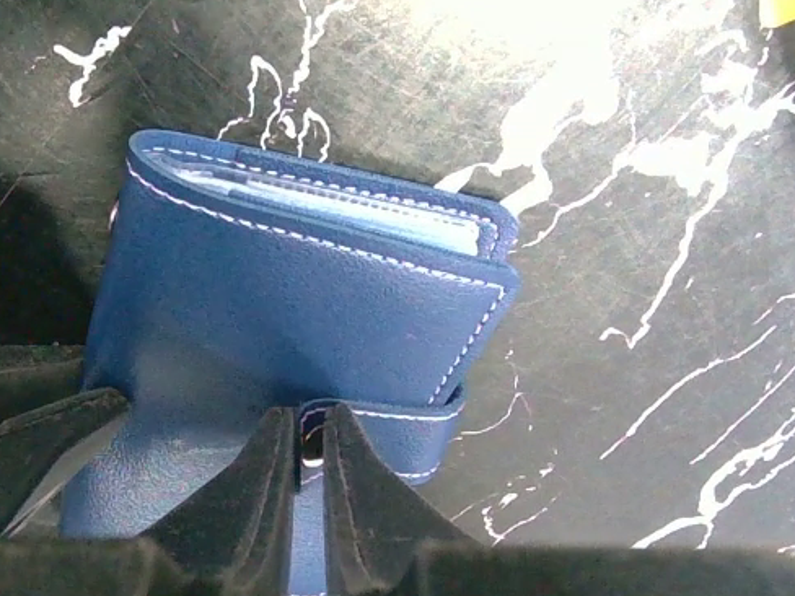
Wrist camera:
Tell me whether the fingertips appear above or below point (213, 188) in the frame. below
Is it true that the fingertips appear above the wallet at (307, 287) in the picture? no
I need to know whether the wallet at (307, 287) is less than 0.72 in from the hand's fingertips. no
